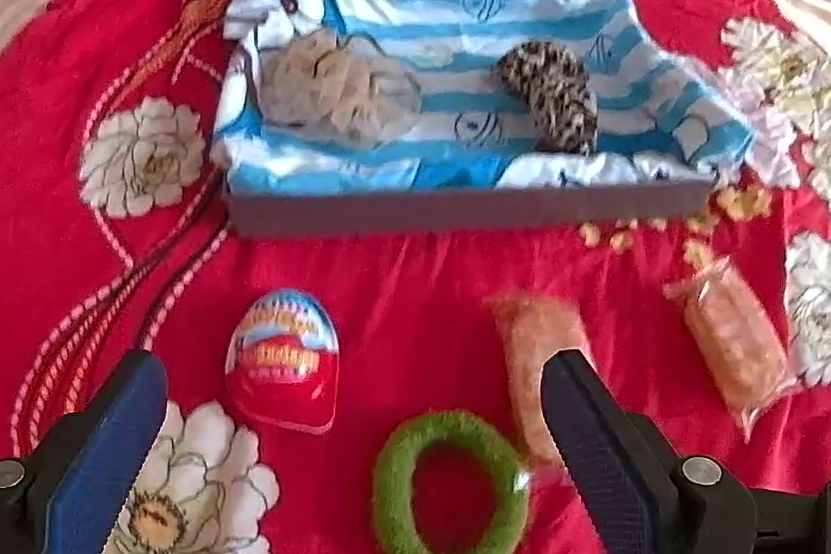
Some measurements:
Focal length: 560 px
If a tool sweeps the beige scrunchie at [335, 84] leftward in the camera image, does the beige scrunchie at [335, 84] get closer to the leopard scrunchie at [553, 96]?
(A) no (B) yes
A
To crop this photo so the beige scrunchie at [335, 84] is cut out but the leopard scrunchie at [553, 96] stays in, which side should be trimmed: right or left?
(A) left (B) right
A
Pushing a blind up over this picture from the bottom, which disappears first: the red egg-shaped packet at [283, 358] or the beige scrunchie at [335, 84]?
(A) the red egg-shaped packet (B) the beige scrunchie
A
